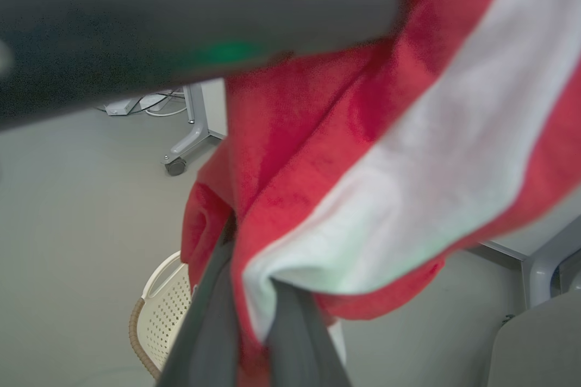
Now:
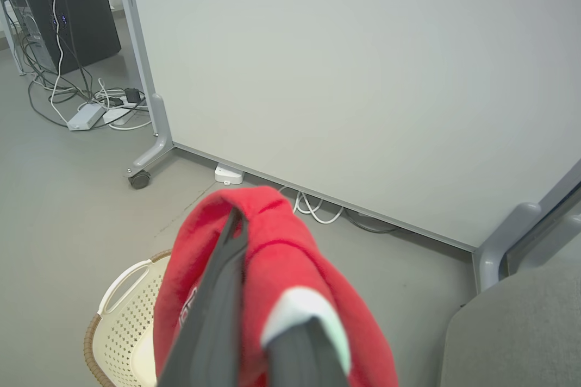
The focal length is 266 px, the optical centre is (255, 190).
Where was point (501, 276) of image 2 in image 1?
[554, 288]
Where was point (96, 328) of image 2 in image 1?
[140, 311]
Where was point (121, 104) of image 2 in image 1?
[158, 91]
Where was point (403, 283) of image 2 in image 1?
[444, 288]
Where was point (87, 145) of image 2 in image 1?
[125, 130]
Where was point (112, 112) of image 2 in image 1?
[148, 98]
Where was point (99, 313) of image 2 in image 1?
[143, 297]
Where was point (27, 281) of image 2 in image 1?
[70, 260]
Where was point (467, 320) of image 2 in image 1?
[520, 334]
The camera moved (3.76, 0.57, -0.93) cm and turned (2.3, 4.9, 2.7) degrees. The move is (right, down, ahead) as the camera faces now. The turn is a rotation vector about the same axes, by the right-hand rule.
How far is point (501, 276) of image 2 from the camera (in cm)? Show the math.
Same point in image 1: (554, 288)
Lens distortion: too large to triangulate
Depth ≈ 56.5 cm
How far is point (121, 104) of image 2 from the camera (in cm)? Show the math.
Same point in image 1: (158, 91)
Lens distortion: small
With the camera's turn undone = (158, 91) rotated by (-2.3, -4.9, -2.7) degrees = (128, 105)
Shift in x = 128 − 121 = 7 px, too small to triangulate
Depth ≈ 123.0 cm
